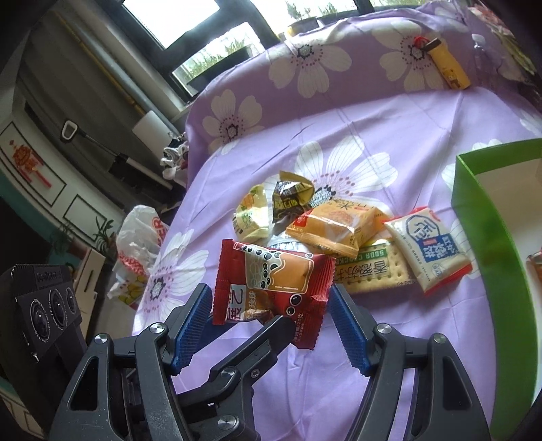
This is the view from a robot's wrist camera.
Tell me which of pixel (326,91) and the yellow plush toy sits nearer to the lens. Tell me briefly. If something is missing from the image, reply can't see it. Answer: can't see it
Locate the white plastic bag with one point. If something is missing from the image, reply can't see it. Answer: (139,244)
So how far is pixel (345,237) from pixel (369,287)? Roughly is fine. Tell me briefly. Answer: approx 53 mm
